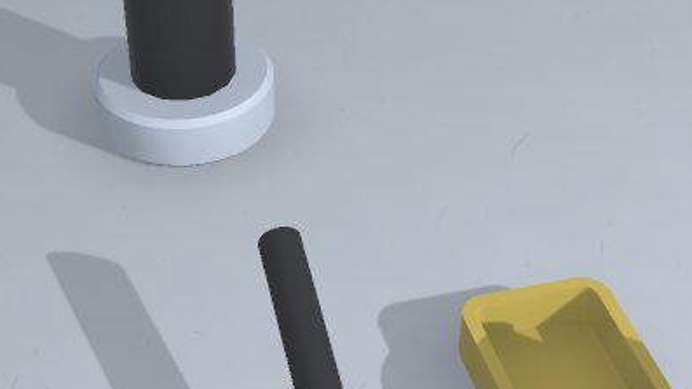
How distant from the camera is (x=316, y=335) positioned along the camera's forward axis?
2.106 feet

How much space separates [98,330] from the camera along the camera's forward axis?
2.396 ft

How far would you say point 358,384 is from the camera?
0.704 metres

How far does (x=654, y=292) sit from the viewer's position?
0.761 m
